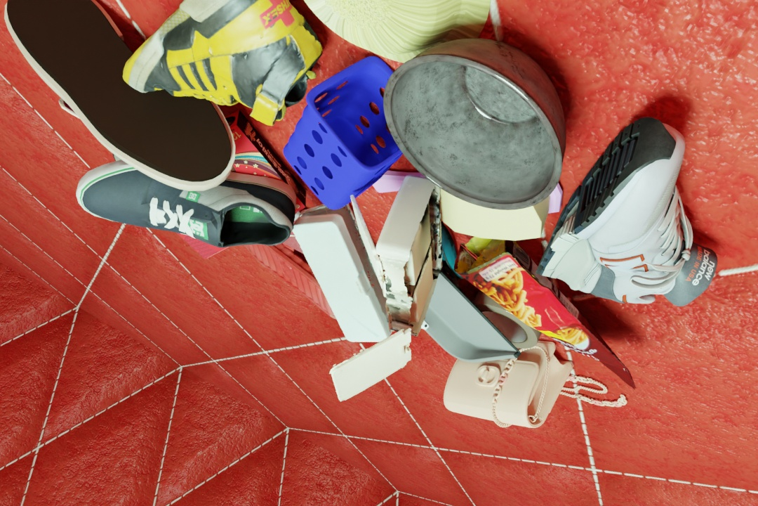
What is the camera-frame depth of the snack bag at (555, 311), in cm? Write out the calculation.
Edges: (457, 253), (634, 384)
True size parallel to the image plane ~ 23.5 cm
Size in pixels = sqrt((634 - 457)**2 + (384 - 253)**2) = 220 px
Focal length ~ 640 px
Depth = focal length * true size / size in pixels = 640 * 23.5 / 220 = 68.4 cm
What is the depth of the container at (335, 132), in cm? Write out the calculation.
Edges: (284, 157), (393, 71)
True size parallel to the image plane ~ 12.5 cm
Size in pixels = sqrt((393 - 284)**2 + (157 - 71)**2) = 139 px
Depth = focal length * true size / size in pixels = 640 * 12.5 / 139 = 57.6 cm
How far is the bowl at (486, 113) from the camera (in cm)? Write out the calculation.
Edges: (387, 123), (565, 123)
True size parallel to the image plane ~ 13.6 cm
Size in pixels = 565 - 387 = 178 px
Depth = focal length * true size / size in pixels = 640 * 13.6 / 178 = 48.9 cm
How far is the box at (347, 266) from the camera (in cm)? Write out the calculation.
Edges: (317, 207), (370, 343)
True size parallel to the image plane ~ 18.7 cm
Size in pixels = sqrt((370 - 317)**2 + (343 - 207)**2) = 146 px
Depth = focal length * true size / size in pixels = 640 * 18.7 / 146 = 82.0 cm
